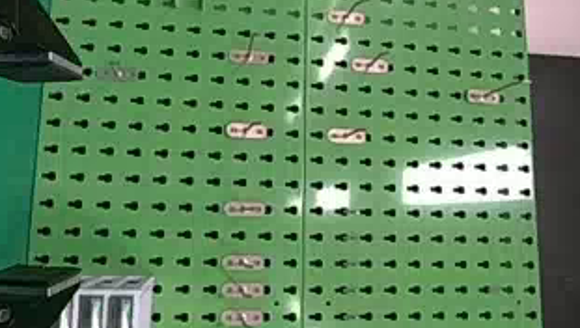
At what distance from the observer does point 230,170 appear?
760mm

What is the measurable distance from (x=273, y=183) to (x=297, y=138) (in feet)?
0.331

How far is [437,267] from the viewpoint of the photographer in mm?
824

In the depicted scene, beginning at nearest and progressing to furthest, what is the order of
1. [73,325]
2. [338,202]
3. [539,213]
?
[73,325] → [338,202] → [539,213]

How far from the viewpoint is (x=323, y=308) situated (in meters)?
0.763

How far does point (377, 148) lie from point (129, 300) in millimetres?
539

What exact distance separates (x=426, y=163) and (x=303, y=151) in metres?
0.257

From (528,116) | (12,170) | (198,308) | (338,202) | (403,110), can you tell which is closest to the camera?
(12,170)

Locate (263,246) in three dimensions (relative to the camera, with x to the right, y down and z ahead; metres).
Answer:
(-0.050, 0.156, 0.755)

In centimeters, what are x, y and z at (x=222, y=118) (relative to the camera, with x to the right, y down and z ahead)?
(-13.1, -8.8, 77.1)

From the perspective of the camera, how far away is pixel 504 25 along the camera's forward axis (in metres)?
0.927

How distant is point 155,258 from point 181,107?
0.289 metres

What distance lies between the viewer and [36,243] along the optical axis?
0.668 meters

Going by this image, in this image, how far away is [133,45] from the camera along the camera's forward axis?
2.469ft

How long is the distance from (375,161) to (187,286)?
1.445 feet

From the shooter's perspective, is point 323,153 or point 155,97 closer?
point 155,97

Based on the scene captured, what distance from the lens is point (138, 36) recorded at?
0.757 m

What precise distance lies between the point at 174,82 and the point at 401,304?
24.20 inches

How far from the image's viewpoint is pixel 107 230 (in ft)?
2.342

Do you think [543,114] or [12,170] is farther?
[543,114]

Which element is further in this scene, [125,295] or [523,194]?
[523,194]

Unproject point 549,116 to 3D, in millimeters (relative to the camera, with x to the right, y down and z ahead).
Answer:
(611, -112, 1011)

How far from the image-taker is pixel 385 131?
83.7 cm
